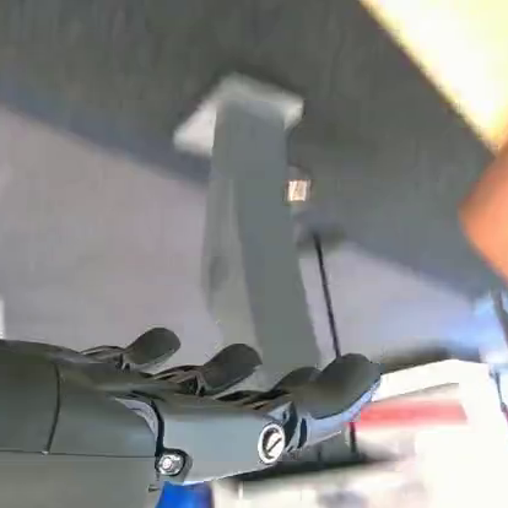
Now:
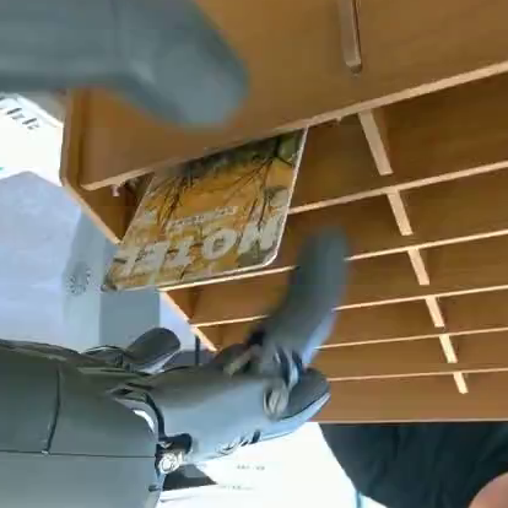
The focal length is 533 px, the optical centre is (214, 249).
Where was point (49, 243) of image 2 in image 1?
[169, 272]
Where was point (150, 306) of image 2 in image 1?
[295, 287]
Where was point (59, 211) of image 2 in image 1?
[175, 234]
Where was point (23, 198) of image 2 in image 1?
[141, 225]
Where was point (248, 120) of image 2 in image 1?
out of view
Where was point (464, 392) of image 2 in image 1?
out of view
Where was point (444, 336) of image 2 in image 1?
out of view
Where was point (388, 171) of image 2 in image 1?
out of view
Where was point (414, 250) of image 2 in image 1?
out of view
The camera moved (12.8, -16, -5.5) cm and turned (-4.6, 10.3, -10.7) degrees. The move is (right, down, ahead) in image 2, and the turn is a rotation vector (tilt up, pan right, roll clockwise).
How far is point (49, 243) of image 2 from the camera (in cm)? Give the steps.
In image 1: (169, 272)
Lens distortion: small
Without the rotation = (169, 272) rotated by (4.6, -10.3, 10.7) degrees = (71, 211)
Parallax in y = 211 - 243 = -32 px
Pixels from centre = 211 - 249 = -38 px
Depth = (focal length * move down - pixels from centre * move ahead) / parallax = (533 * (-16) - (-38) * (-5.5)) / (-32) = (-8528 - 209) / (-32) = -8737 / (-32) = 273.0 cm
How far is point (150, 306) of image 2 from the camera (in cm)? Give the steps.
In image 1: (295, 287)
Lens distortion: small
Without the rotation = (295, 287) rotated by (4.6, -10.3, 10.7) degrees = (195, 249)
Parallax in y = 249 - 306 = -57 px
Pixels from centre = 249 - 249 = 0 px
Depth = (focal length * move down - pixels from centre * move ahead) / parallax = (533 * (-16) - 0 * (-5.5)) / (-57) = (-8528 - 0) / (-57) = -8528 / (-57) = 149.6 cm
